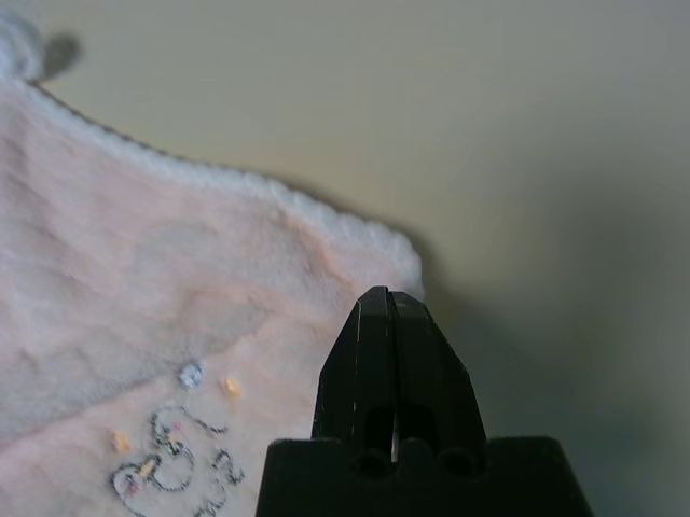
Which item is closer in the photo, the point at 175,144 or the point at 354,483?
the point at 354,483

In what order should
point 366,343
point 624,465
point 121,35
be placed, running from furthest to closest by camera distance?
point 121,35
point 624,465
point 366,343

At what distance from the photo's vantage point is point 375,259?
0.431ft

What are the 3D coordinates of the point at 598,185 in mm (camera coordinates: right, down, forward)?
(91, -26, 148)

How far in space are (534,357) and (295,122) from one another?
123 mm

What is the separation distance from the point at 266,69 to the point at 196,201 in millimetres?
65

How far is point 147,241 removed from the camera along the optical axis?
0.489 feet

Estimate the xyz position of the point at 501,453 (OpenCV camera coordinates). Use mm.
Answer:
(24, 29, 64)

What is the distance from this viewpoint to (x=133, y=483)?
15.4 centimetres

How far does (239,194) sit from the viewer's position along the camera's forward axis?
0.14 m

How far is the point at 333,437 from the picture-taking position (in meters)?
0.07

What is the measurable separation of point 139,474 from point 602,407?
16.3 cm

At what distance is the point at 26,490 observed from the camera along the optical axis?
15.4 cm

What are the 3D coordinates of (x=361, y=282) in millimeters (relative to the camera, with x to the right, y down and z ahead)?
(7, 7, 135)

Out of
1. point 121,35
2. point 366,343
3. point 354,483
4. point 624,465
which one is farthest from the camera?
point 121,35

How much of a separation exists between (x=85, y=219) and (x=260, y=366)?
0.10 meters

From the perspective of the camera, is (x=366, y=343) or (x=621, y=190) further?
(x=621, y=190)

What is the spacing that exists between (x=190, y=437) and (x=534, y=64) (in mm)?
186

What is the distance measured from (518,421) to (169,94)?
0.18 meters

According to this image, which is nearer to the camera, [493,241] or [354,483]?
[354,483]

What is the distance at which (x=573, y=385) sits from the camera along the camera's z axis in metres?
0.14

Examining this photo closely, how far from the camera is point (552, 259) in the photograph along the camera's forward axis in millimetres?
148

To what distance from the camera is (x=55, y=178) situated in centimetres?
17.3
